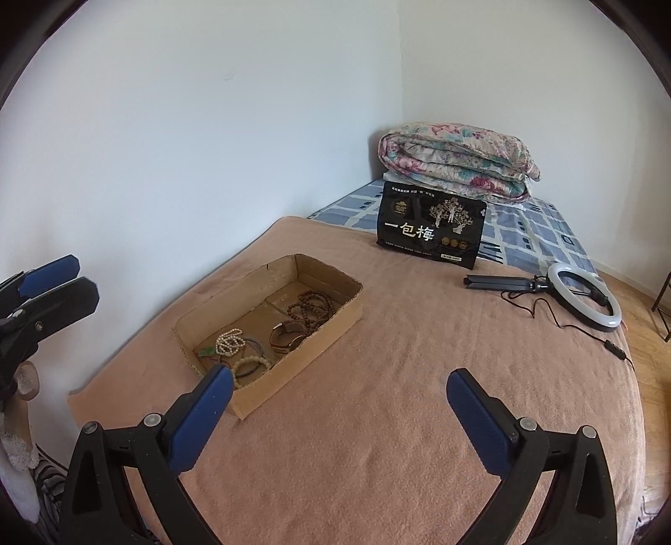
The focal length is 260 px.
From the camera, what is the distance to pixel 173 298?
1.589 feet

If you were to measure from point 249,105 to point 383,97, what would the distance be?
88.5 centimetres

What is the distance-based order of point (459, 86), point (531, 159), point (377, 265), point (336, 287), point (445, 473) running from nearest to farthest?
point (445, 473) < point (336, 287) < point (377, 265) < point (531, 159) < point (459, 86)

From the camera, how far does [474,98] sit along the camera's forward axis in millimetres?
1009

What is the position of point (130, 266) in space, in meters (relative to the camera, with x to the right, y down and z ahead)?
(-0.396, -0.048, 0.376)

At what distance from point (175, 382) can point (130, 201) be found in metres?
0.33

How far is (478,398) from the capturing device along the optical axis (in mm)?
80

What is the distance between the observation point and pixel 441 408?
0.28 metres

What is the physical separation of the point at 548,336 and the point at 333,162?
0.85 metres

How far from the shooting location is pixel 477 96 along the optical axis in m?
0.99

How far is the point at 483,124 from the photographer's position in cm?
108.1

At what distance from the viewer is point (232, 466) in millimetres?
231

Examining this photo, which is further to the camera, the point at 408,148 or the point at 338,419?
the point at 408,148

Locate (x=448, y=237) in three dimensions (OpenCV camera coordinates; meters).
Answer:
(0.240, -0.115, 0.511)

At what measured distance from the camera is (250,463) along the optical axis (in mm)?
236

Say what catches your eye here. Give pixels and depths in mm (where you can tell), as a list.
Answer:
- cardboard tray (302, 361): 325 mm
- white fuzzy sleeve cuff (15, 474)

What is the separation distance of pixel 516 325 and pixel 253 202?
0.65 meters

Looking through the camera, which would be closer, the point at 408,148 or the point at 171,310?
the point at 171,310
